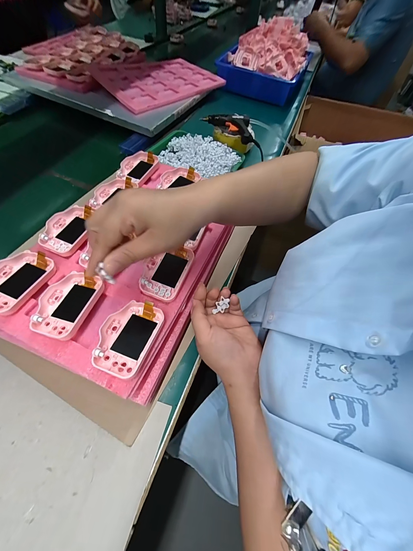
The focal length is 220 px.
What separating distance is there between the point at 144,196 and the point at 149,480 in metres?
0.31

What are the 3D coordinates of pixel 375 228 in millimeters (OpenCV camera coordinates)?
(152, -42, 198)

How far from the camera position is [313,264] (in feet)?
0.77

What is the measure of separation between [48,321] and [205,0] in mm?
2599

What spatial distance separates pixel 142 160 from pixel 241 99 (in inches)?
24.00

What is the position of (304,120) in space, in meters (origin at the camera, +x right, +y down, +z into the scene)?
(0.429, -0.681, 0.966)

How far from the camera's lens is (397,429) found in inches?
5.83

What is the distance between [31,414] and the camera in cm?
27.1

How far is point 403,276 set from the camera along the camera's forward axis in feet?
0.59

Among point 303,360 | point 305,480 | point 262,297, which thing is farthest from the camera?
point 262,297

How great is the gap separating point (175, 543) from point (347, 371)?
125.3 cm

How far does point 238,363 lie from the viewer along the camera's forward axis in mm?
249

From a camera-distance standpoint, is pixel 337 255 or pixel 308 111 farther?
pixel 308 111

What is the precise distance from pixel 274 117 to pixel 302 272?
2.561 feet

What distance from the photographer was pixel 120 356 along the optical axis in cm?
24.2

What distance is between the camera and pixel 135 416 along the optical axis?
0.27m

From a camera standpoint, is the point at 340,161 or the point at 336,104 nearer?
the point at 340,161

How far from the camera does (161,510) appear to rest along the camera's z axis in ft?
3.08

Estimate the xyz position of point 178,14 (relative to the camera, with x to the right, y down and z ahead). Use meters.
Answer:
(-0.161, -1.491, 1.259)

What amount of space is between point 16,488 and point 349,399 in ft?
1.14

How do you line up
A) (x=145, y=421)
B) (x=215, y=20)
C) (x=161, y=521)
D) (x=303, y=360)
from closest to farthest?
(x=303, y=360) → (x=145, y=421) → (x=161, y=521) → (x=215, y=20)

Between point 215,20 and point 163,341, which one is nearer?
point 163,341

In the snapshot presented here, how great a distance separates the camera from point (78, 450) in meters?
0.25
